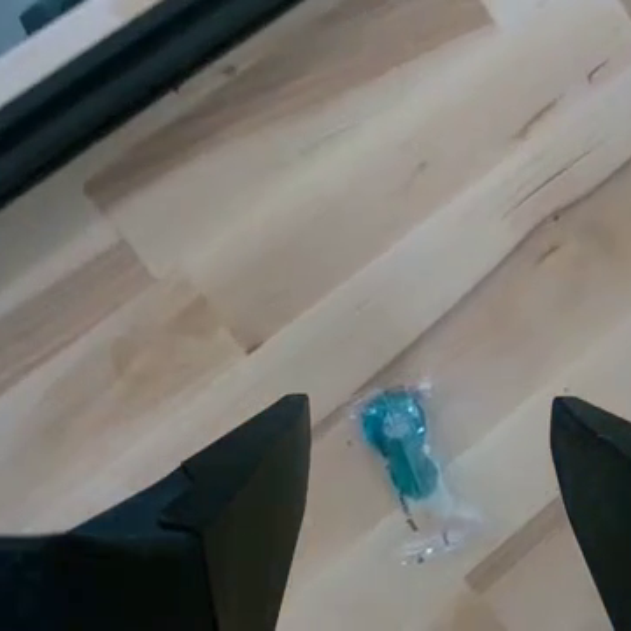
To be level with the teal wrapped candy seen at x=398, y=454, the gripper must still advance 100 mm.
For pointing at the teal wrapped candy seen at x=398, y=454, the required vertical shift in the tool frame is down.
